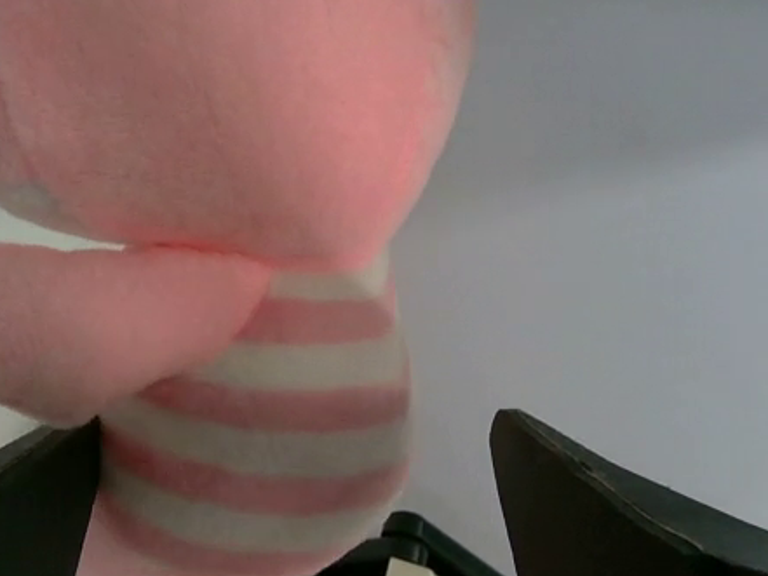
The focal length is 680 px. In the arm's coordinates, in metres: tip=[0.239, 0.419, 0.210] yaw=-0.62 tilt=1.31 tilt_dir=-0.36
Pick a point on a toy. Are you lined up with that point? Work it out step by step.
Toy: at (213, 93)
Spot straight below the gripper: left of the image
Gap right in the image ~ -0.014 m (measured parallel to the ground, though from here the point appears right of the landing spot)
Gap up in the image ~ 0.073 m
Image right, in the arm's axes = (cos(yaw), sin(yaw)) = (cos(-0.62), sin(-0.62)) = (0.814, -0.581)
Image up, in the arm's axes = (-sin(yaw), cos(yaw)) = (0.581, 0.814)
Move = gap right * image right + gap up * image up = -0.014 * (0.814, -0.581) + 0.073 * (0.581, 0.814) = (0.031, 0.068) m
Target = tip + move = (0.239, 0.419) + (0.031, 0.068) = (0.270, 0.487) m
Distance to move = sqrt(0.031**2 + 0.068**2) = 0.075 m
Lined up (within 0.02 m)? 0.075 >= 0.02, so no
